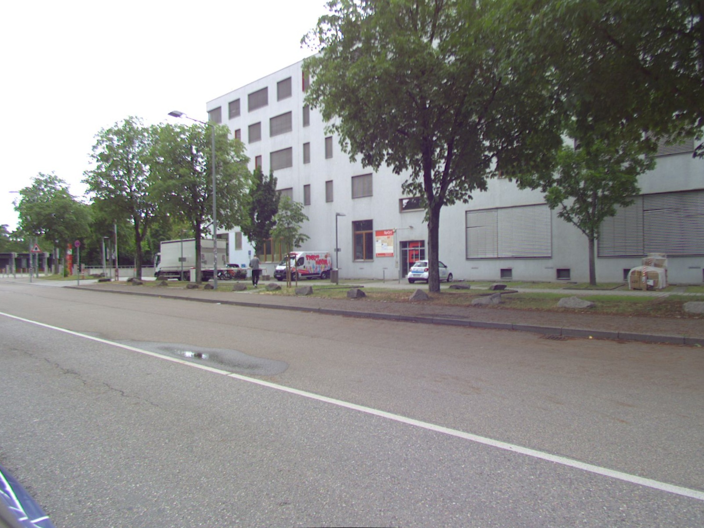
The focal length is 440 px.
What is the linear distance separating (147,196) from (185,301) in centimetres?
1386

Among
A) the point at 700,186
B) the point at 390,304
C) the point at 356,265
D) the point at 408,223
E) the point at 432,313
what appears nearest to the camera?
the point at 432,313

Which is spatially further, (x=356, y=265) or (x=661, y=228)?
(x=356, y=265)

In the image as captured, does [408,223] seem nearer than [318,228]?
Yes

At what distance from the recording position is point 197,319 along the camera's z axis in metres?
12.5

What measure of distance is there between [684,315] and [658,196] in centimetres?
1791

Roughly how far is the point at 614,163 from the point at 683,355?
20.5 meters

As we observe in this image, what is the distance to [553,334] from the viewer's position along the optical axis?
8.98 m

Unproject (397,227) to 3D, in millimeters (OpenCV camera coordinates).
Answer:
(3647, -2805, 35132)

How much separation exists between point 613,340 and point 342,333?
17.1ft

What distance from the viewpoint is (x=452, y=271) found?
105 feet

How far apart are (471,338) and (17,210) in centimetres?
5198

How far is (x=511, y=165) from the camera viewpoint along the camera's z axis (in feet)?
49.9

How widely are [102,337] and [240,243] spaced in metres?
39.8

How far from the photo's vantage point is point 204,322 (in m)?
11.7

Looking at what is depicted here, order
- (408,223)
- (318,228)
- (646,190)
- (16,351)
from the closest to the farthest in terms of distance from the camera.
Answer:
(16,351), (646,190), (408,223), (318,228)

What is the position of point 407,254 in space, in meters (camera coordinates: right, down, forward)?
(4.84, -0.83, 38.47)

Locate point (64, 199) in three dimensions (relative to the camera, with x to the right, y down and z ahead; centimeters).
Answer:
(-2792, -605, 4259)

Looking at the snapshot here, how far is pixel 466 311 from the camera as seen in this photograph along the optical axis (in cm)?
1204

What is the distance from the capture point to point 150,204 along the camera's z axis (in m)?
30.1

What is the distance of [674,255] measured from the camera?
2382 cm

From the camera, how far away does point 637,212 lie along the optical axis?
977 inches

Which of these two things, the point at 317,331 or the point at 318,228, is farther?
the point at 318,228
